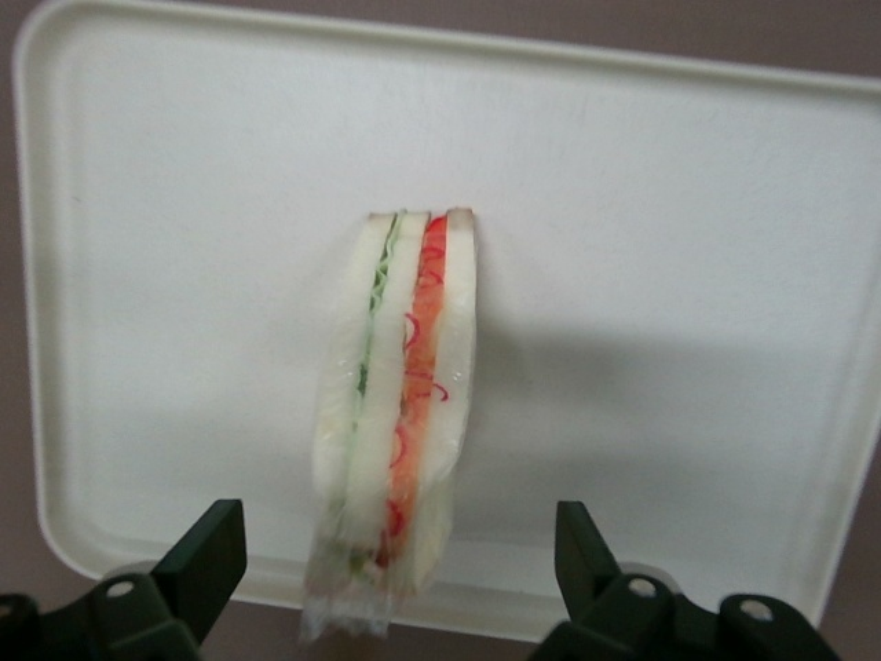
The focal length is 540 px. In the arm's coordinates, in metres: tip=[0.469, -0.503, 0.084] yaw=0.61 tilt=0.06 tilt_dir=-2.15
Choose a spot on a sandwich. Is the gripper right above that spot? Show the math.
Sandwich: pixel (401, 415)
Where the gripper would land: (407, 498)
Offset right in the picture ≈ -0.003 m
Offset up in the picture ≈ 0.024 m
Picture right, in the arm's axes = (cos(yaw), sin(yaw)) = (cos(0.61), sin(0.61)) = (0.820, 0.573)
Picture up, in the arm's axes = (-sin(yaw), cos(yaw)) = (-0.573, 0.820)
Move = offset right * picture right + offset up * picture up = -0.003 * (0.820, 0.573) + 0.024 * (-0.573, 0.820) = (-0.016, 0.018) m
New position = tip + move = (0.469, -0.503) + (-0.016, 0.018) = (0.453, -0.485) m
Distance to move = sqrt((-0.016)^2 + 0.018^2) = 0.024 m
Lined up (within 0.02 m)? 0.024 >= 0.02, so no
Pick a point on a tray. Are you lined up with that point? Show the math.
Tray: pixel (661, 276)
Where the gripper would land: (407, 498)
Offset right in the picture ≈ 0.101 m
Offset up in the picture ≈ 0.065 m
Picture right, in the arm's axes = (cos(yaw), sin(yaw)) = (cos(0.61), sin(0.61)) = (0.820, 0.573)
Picture up, in the arm's axes = (-sin(yaw), cos(yaw)) = (-0.573, 0.820)
Move = offset right * picture right + offset up * picture up = 0.101 * (0.820, 0.573) + 0.065 * (-0.573, 0.820) = (0.046, 0.111) m
New position = tip + move = (0.469, -0.503) + (0.046, 0.111) = (0.515, -0.392) m
Distance to move = sqrt(0.046^2 + 0.111^2) = 0.120 m
Lined up (within 0.02 m)? 0.120 >= 0.02, so no
